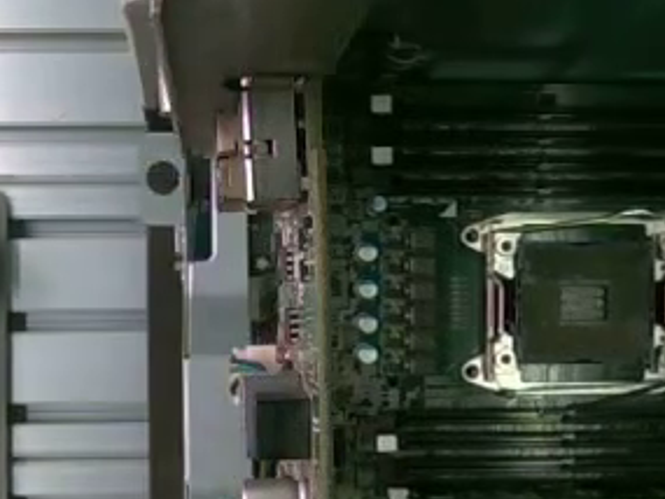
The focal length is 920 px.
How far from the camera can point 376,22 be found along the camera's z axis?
1.068 feet

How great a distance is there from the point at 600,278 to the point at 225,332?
21.5cm

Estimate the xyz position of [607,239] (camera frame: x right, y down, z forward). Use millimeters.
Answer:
(113, -3, 400)

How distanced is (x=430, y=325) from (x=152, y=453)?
12.6cm

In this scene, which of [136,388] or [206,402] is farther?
[136,388]

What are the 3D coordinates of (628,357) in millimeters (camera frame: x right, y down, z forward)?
(122, 46, 396)

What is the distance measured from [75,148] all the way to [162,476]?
0.14 meters

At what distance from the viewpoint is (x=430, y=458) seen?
1.247 ft

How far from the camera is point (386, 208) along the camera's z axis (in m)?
0.39

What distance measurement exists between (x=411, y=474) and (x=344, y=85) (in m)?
0.16

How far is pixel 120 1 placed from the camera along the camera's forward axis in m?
0.40

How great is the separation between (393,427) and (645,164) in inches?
5.95

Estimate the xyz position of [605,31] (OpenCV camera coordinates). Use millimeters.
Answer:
(91, -73, 337)

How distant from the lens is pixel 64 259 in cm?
38.6

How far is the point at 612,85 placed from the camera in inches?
15.97

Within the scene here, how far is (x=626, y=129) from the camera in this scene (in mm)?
405

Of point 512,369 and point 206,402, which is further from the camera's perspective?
point 512,369

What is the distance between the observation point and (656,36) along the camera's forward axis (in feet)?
1.13

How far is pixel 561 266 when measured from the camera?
396mm

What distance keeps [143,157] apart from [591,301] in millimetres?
223

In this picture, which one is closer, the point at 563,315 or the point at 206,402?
the point at 206,402
